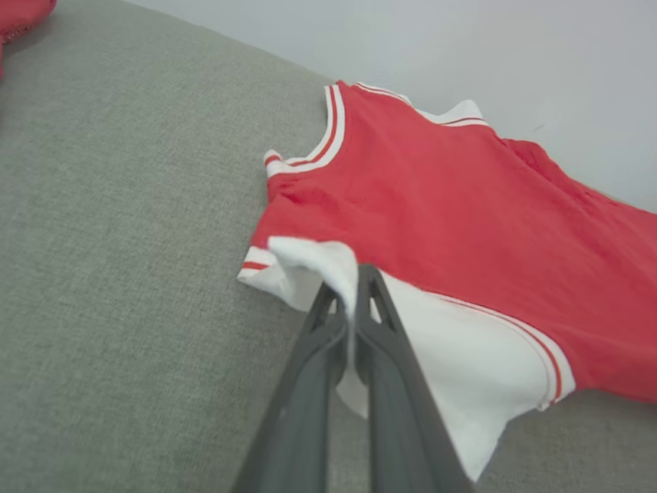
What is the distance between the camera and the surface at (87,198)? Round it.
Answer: 18 cm
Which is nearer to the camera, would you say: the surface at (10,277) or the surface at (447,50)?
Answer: the surface at (10,277)
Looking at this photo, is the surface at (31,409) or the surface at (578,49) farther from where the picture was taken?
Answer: the surface at (578,49)
